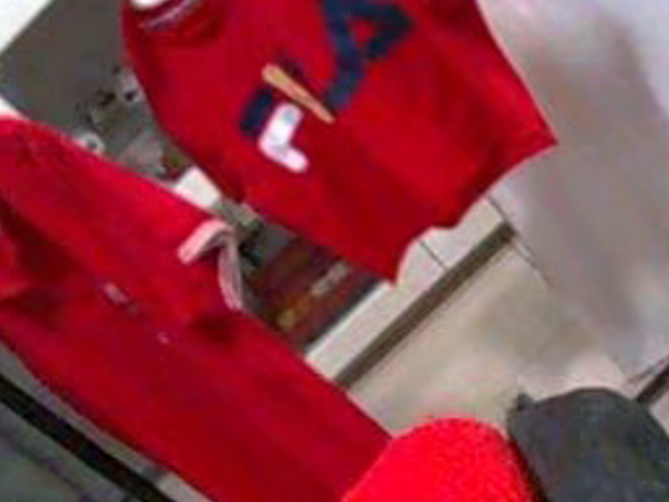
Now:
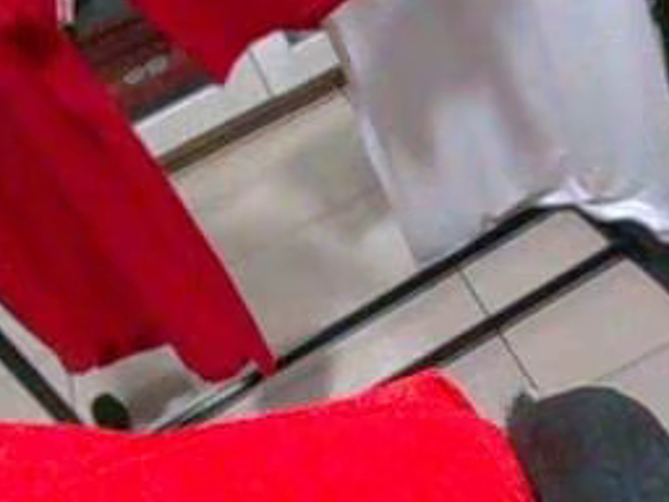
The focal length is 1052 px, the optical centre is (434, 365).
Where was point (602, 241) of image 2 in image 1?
out of view
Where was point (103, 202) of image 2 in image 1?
[321, 422]
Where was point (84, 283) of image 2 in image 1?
[322, 497]
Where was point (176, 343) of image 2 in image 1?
out of view
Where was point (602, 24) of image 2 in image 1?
out of view
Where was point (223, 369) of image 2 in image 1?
out of view
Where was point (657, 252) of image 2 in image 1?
out of view
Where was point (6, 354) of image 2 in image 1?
out of view
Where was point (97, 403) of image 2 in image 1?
out of view
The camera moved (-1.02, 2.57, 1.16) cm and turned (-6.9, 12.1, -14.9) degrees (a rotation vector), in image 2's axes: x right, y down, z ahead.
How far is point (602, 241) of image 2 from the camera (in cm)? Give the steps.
In image 1: out of view, so can't triangulate
Depth by eye ~ 114.1 cm
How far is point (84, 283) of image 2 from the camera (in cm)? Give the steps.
In image 1: (322, 497)
Lens distortion: small
Corrected for the turn = (322, 497) rotated by (6.9, -12.1, 14.9) degrees = (77, 310)
Disparity in y = 310 - 283 = 27 px
Pixels from centre = 310 - 365 = -55 px
Depth = (focal length * move down - pixels from centre * move ahead) / disparity = (1052 * 2.57 - (-55) * 1.16) / 27 = (2703.64 - (-63.8)) / 27 = 2767.44 / 27 = 102.5 cm
